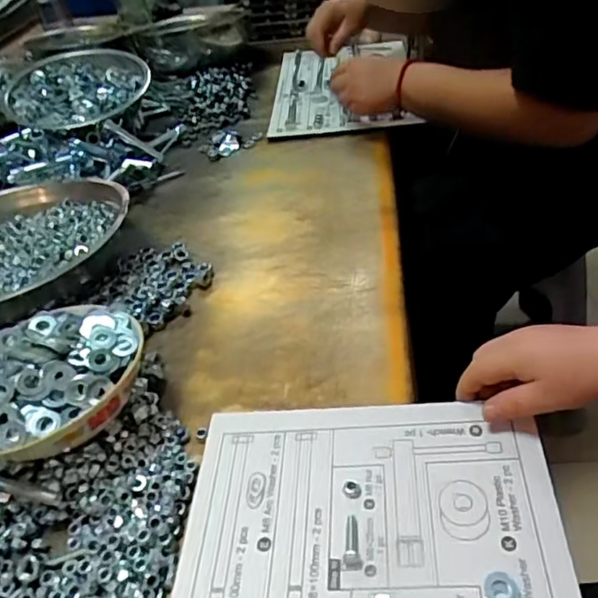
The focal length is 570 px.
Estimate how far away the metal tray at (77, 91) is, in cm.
87.2
